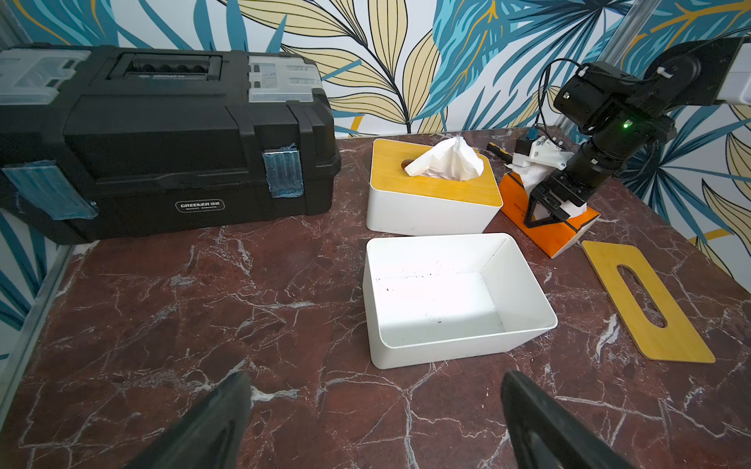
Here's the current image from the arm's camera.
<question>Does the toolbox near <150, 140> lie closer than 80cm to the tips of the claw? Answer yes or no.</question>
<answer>Yes.</answer>
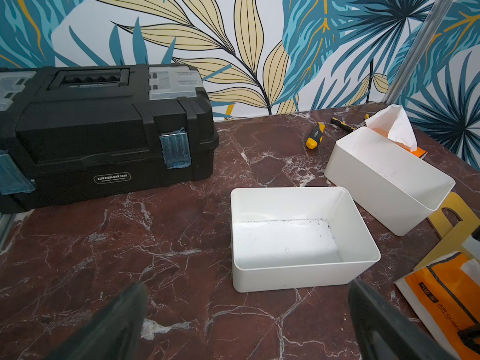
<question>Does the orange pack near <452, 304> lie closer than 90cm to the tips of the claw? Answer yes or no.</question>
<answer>Yes.</answer>
